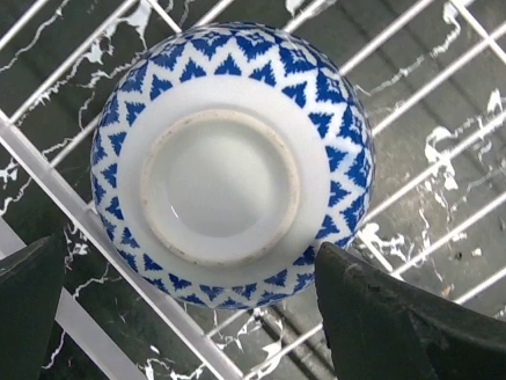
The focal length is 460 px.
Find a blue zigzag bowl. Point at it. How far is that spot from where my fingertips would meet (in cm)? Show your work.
Where the fingertips would meet: pixel (186, 252), depth: about 14.9 cm
Blue zigzag bowl: pixel (232, 161), depth: about 13.0 cm
Forward = object depth - fingertip depth = 13.0 - 14.9 = -1.9 cm
Right of the fingertips: about 1.3 cm
Down from the fingertips: about -2.8 cm
Total distance = sqrt(forward^2 + right^2 + down^2) = sqrt((-1.9)^2 + 1.3^2 + (-2.8)^2) = 3.6 cm
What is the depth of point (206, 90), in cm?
12.8
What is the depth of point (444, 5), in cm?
21.0
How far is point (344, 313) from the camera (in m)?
0.118
